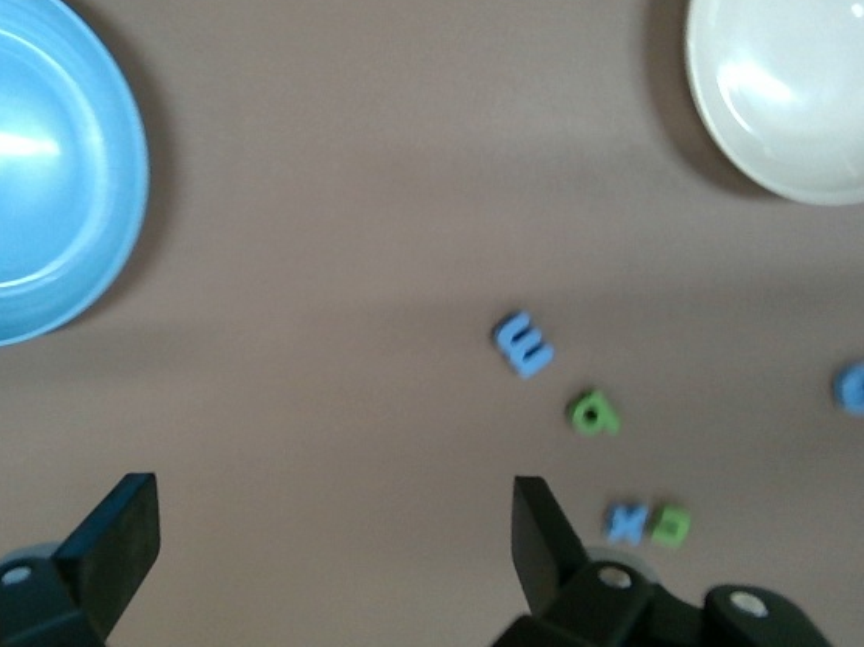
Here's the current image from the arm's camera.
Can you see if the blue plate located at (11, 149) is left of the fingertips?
Yep
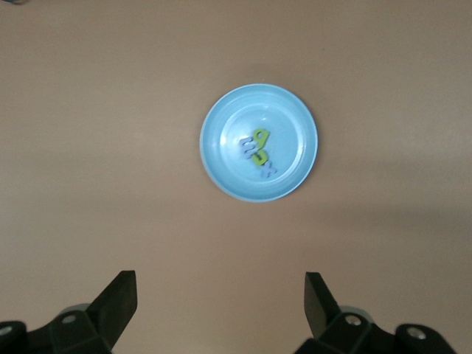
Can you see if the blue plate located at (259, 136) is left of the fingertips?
Nope
